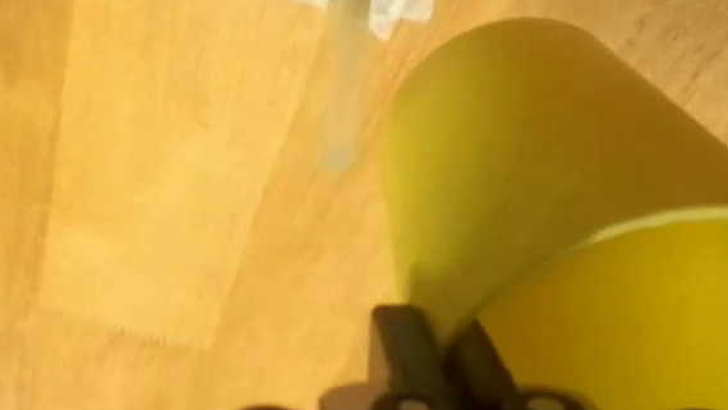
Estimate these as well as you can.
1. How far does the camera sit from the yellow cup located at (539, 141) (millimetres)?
Around 169 mm.
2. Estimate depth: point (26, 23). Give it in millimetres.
Around 296 mm.
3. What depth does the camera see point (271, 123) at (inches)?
Around 12.3 in.
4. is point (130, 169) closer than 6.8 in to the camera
No.
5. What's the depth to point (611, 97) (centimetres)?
Around 17.9 cm.
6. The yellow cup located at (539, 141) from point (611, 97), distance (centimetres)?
Around 1.9 cm.
